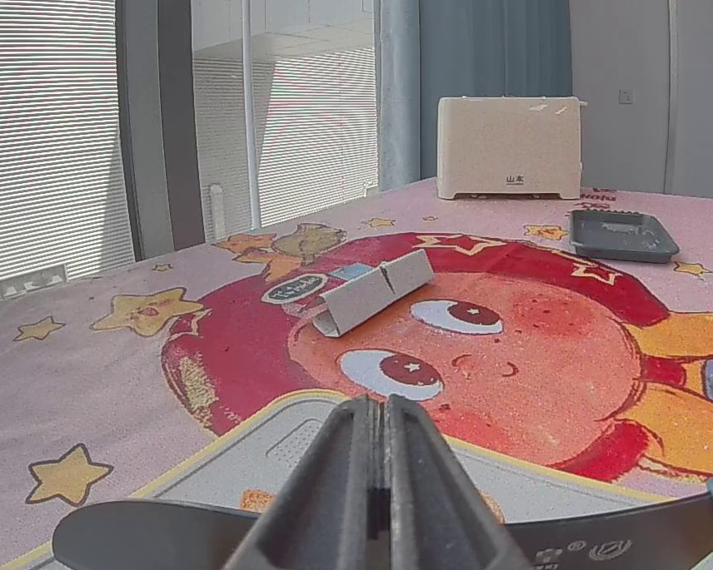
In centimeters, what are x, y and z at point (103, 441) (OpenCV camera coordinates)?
(-11.5, 7.7, 18.6)

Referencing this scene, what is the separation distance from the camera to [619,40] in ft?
6.886

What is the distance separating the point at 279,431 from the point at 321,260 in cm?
23.8

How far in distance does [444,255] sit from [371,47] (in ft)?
3.149

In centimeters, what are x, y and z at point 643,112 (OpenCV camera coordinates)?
(176.2, -97.3, 218.6)

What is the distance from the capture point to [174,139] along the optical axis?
2.163ft

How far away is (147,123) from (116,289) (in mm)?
452

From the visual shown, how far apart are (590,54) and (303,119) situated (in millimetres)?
2246

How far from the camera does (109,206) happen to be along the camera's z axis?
0.763 m

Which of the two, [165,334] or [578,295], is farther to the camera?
[578,295]

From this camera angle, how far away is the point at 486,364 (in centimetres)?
24.7

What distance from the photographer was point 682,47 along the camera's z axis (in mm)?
1885

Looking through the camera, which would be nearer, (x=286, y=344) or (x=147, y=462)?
(x=147, y=462)

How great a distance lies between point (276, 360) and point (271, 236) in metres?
0.261

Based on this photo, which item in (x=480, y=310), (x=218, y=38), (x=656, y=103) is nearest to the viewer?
(x=480, y=310)

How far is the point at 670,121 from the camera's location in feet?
6.902

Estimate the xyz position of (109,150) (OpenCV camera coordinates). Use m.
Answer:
(-0.472, -0.238, 0.728)

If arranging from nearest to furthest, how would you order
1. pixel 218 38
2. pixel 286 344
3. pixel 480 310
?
pixel 286 344 → pixel 480 310 → pixel 218 38

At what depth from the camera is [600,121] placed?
2375 millimetres

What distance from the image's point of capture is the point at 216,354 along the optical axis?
0.860ft

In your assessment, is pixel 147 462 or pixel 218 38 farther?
pixel 218 38

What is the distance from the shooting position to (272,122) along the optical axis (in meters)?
0.970

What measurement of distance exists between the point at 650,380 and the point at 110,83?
890 mm
